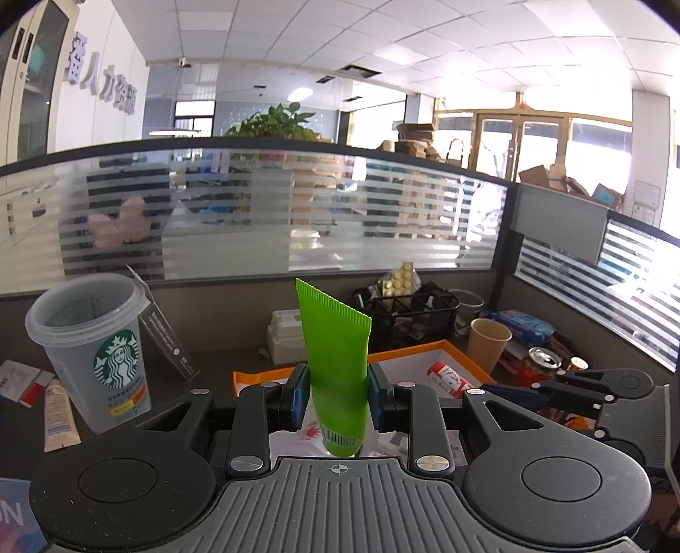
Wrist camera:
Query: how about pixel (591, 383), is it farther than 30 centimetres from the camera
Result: No
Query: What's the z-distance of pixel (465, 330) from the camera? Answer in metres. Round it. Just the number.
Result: 0.63
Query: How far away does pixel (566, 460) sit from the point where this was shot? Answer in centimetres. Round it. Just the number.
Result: 5
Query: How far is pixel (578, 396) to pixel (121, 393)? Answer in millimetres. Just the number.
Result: 442
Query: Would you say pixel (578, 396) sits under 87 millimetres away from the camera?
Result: No
